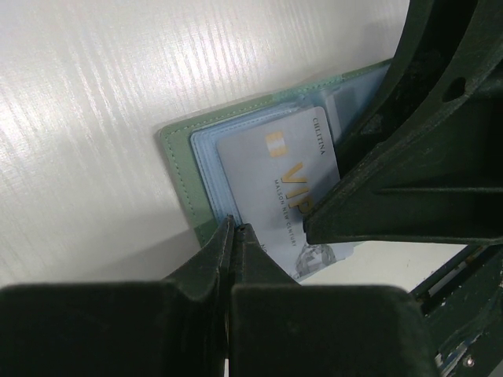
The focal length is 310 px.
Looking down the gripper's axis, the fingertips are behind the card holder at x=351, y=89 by 0.066 meters.
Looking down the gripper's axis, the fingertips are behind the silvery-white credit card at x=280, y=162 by 0.025 meters.
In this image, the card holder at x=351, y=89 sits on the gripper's right.
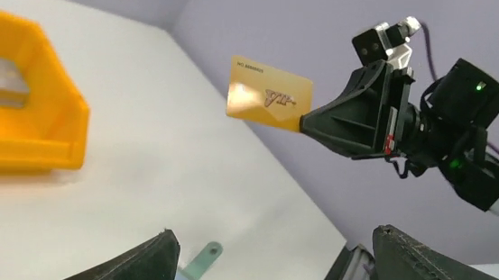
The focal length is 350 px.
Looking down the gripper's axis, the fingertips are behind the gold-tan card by 0.184 meters.
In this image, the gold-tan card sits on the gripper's left.
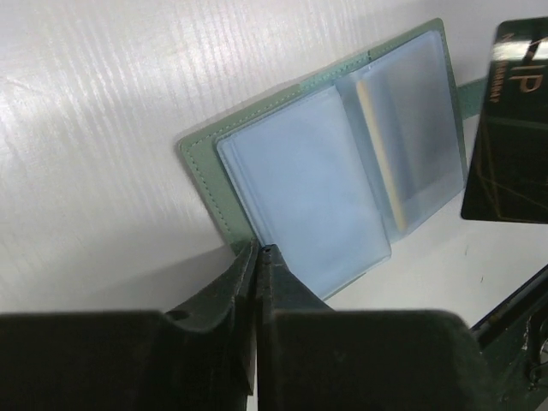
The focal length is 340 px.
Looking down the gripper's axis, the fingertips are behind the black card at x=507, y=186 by 0.021 meters.
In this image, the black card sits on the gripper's right.
